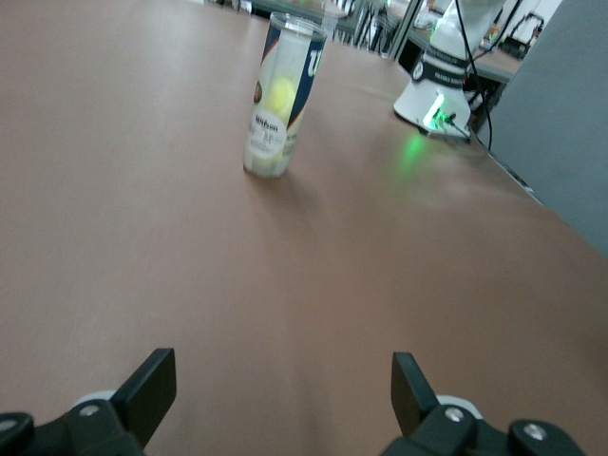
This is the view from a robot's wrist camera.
(1) the depth at the spot at [370, 406]? Answer in cm. Just the number.
Solution: 33.1
(2) How far away does the spot at [9, 134] sit from the point where this was shot? Answer in cm. Just the number.
Solution: 46.6
(3) distance from the spot at [447, 15] to the spot at [578, 369]? Answer in cm. Just the number.
Solution: 78.1
(4) What's the distance from my viewpoint to the spot at [81, 27]? Answer in cm. Just the number.
Solution: 80.6
(5) Give me the range from the camera to the spot at [308, 382]. Answer in cm. Just the number.
Solution: 33.1
(6) Is the spot at [507, 114] out past 70 cm from the camera?
Solution: yes
(7) Estimate how far from the lens the spot at [447, 15] is. Answer in cm. Just the number.
Solution: 84.7
